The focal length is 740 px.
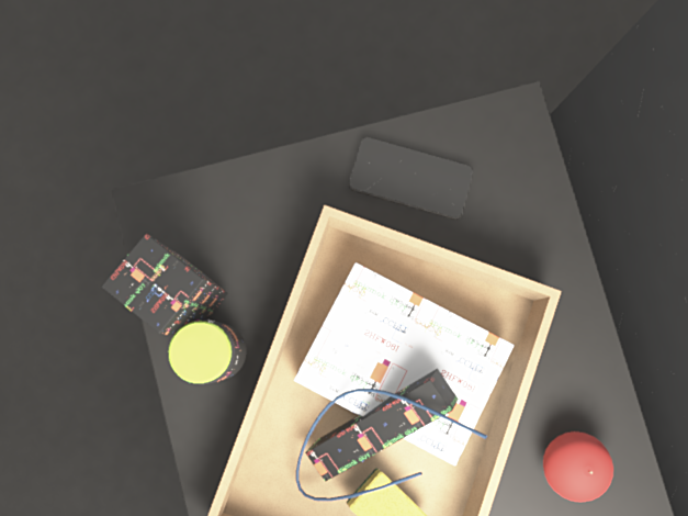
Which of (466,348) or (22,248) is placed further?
(22,248)

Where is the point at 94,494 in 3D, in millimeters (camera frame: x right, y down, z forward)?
(-558, 530, 1652)

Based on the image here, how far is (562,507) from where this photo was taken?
36.11 inches

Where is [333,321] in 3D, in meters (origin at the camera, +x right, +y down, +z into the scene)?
(-0.013, 0.075, 0.873)

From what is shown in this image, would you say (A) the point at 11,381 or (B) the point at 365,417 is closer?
(B) the point at 365,417

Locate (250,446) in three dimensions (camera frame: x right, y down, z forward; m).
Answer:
(-0.116, 0.234, 0.915)

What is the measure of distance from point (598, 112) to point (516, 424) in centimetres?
48.0

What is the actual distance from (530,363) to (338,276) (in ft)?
0.855

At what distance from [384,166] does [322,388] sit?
0.298 meters

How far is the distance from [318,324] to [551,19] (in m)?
1.234

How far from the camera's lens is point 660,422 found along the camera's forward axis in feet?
3.687

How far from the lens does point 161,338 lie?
93.2 centimetres

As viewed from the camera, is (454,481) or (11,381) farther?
(11,381)

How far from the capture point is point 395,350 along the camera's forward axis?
87.0 cm

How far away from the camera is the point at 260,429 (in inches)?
36.14

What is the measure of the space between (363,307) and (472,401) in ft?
0.551

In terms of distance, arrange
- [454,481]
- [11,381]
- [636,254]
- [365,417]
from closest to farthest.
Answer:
[365,417], [454,481], [636,254], [11,381]

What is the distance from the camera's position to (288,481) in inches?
35.86

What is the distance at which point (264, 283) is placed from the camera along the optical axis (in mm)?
944

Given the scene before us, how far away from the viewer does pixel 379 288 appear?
0.879 m

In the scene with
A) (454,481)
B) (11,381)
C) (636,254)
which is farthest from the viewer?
(11,381)

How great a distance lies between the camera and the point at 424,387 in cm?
80.9

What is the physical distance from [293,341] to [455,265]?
0.741 ft
